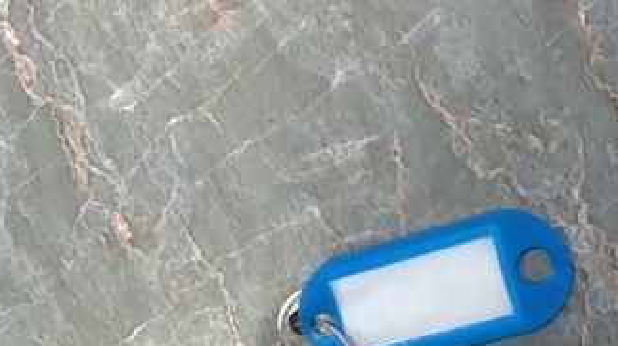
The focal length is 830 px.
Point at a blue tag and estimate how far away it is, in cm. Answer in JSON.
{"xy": [460, 285], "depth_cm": 14.5}
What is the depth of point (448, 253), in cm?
14.5
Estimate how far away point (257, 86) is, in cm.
15.0
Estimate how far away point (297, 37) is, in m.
0.147
